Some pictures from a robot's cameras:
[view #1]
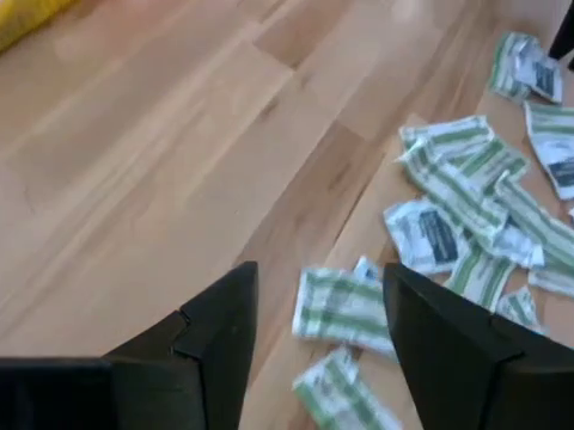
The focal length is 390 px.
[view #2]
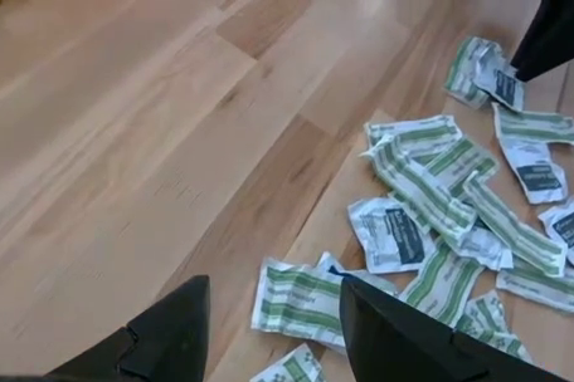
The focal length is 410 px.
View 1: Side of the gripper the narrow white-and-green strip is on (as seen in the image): right
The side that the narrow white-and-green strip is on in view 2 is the right.
